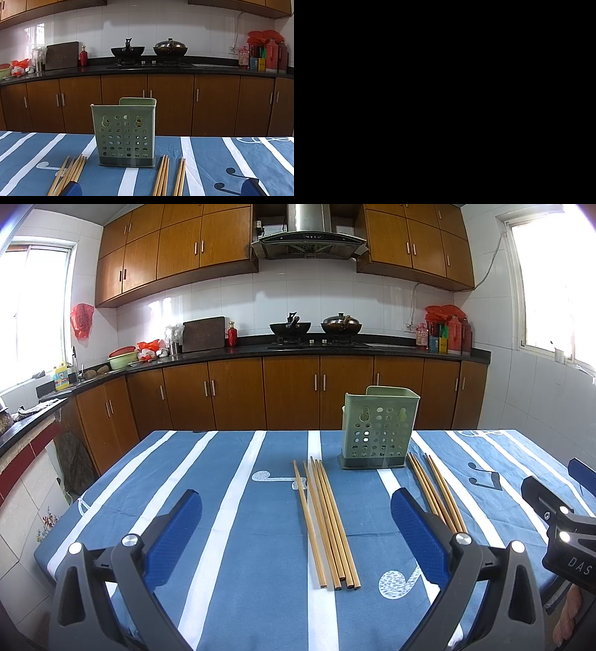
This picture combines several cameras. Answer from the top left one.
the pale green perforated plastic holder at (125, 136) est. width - 13.0 cm
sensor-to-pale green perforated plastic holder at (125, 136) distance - 39.5 cm
